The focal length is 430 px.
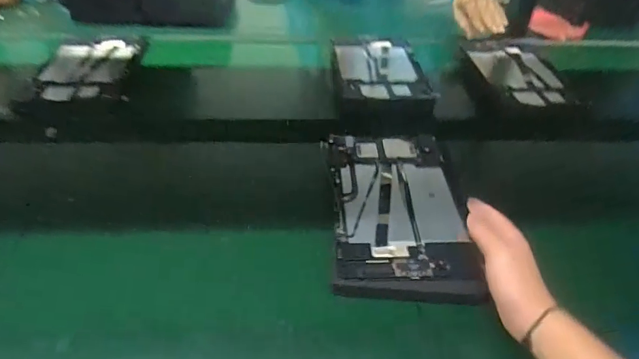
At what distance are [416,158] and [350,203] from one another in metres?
0.128

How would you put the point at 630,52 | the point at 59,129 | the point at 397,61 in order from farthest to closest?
the point at 630,52
the point at 397,61
the point at 59,129

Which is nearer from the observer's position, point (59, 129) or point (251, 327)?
point (251, 327)

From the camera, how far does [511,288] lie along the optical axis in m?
0.370

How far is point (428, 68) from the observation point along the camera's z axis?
970 mm

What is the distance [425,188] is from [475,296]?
0.454 feet

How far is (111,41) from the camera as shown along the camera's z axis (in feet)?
2.674

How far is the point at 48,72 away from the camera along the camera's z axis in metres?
0.725

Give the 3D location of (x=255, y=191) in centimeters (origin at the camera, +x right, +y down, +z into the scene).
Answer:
(-8.7, 1.6, 59.0)

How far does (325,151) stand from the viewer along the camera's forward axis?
580mm

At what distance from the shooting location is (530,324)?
35.6 centimetres

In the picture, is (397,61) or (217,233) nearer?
(217,233)

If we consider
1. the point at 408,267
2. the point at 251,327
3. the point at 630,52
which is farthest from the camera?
the point at 630,52

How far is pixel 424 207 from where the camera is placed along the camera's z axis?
1.661 ft

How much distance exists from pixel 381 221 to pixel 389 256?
52 mm

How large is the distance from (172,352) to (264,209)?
8.34 inches

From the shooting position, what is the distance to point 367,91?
69.5 cm

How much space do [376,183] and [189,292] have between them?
0.280 m

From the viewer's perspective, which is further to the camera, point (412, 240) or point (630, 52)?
point (630, 52)

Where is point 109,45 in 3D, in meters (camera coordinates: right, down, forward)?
(-0.391, -0.250, 0.805)

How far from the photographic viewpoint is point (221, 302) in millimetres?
570

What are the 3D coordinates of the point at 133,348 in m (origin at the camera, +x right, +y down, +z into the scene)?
(-0.224, 0.203, 0.521)

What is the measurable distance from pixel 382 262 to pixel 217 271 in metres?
0.243
